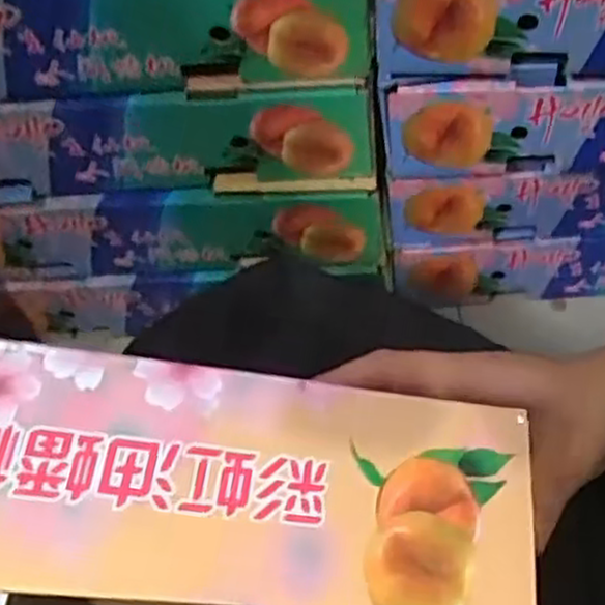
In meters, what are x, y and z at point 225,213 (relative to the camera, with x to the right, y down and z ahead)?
(-0.062, -0.075, 0.665)

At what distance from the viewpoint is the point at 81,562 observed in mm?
241

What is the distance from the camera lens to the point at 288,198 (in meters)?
0.650

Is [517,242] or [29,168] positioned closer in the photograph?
[29,168]

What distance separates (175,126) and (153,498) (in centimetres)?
40.4

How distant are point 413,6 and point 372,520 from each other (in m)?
0.353

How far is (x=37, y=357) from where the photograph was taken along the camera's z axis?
0.862 feet

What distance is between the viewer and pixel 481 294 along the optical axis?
2.507ft

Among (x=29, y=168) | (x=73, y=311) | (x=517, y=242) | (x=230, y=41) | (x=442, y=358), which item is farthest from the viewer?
(x=73, y=311)

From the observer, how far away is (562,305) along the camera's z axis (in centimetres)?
76.6

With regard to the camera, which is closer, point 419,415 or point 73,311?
point 419,415

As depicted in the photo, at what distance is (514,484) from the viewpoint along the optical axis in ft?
0.885

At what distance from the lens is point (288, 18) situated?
1.691 feet

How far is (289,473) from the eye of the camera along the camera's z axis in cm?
26.0

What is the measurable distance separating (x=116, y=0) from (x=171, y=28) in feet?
0.125

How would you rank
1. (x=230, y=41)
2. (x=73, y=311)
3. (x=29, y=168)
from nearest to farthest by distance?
(x=230, y=41), (x=29, y=168), (x=73, y=311)

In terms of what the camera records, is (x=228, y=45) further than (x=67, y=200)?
No

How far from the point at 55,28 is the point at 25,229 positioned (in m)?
0.205

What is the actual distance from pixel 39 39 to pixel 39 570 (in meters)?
0.408

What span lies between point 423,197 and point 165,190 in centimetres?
20.9

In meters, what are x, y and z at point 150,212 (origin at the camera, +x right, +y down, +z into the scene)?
(-0.122, -0.076, 0.668)

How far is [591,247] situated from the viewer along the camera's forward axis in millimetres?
706

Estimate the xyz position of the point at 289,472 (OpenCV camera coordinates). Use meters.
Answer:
(-0.003, 0.053, 0.260)
